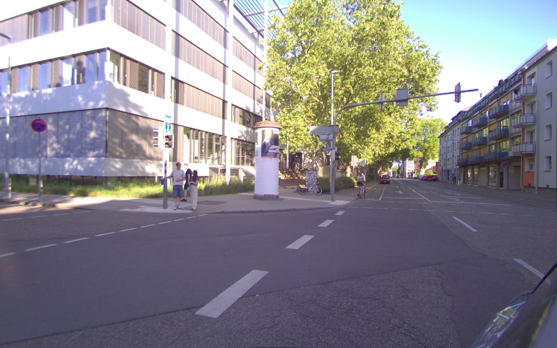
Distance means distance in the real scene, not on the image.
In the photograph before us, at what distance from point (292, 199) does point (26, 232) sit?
11.5m

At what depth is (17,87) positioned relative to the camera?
22325 millimetres

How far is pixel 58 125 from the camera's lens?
66.8 feet

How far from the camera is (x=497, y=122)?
130 feet

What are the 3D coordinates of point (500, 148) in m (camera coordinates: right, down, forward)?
(29.86, -2.82, 38.06)

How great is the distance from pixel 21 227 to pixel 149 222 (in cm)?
290

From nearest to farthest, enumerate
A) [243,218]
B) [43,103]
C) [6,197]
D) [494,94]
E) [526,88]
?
[243,218]
[6,197]
[43,103]
[526,88]
[494,94]

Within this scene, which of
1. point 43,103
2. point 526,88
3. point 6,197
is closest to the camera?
point 6,197

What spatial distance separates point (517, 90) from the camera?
30051 mm

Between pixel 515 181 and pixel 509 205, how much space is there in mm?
27224

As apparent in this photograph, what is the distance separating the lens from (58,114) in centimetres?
2029

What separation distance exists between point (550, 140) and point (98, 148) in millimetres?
37090

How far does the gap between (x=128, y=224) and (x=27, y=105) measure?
2060 cm

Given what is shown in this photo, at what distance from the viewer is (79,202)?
12431 mm

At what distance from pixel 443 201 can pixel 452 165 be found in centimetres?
5995

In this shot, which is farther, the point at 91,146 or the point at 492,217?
the point at 91,146

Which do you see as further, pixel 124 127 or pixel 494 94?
pixel 494 94

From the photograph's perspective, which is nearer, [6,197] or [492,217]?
[492,217]

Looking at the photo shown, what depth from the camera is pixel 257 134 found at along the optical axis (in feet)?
51.6

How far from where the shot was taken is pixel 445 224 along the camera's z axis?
8.73 meters

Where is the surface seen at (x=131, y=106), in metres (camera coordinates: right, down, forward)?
(-10.02, -4.32, 20.12)

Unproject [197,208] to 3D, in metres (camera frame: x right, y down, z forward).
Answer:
(-3.09, 1.47, 11.58)

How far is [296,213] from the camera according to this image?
428 inches
